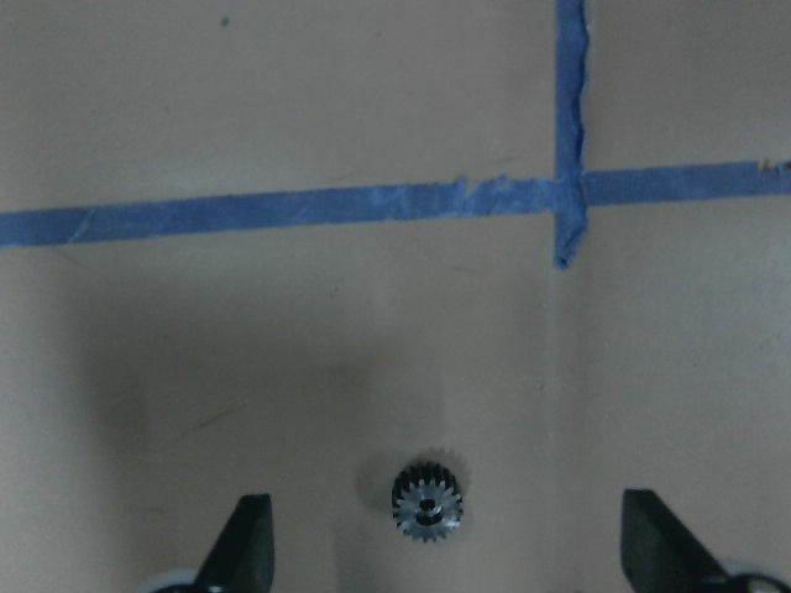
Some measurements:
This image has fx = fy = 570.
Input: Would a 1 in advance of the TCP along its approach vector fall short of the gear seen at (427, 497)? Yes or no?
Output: no
